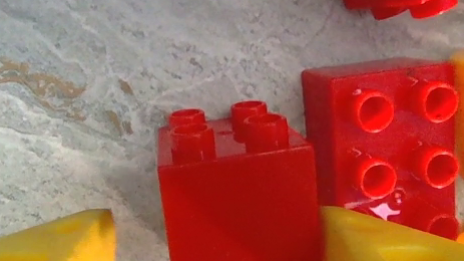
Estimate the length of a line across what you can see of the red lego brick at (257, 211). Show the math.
Actual size ≈ 3.2 cm
Endpoints: (165, 219), (317, 206)
Size in the image = √((317 - 165)² + (219 - 206)²) = 153 px
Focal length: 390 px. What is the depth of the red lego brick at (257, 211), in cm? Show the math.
Distance = focal length × actual size / size in the image = 390 × 3.2 / 153 = 8.2 cm
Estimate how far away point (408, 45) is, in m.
0.112
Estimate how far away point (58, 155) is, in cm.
10.5
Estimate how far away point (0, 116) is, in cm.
10.1
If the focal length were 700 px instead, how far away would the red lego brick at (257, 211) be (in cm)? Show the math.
Distance = focal length × actual size / size in the image = 700 × 3.2 / 153 = 14.6 cm
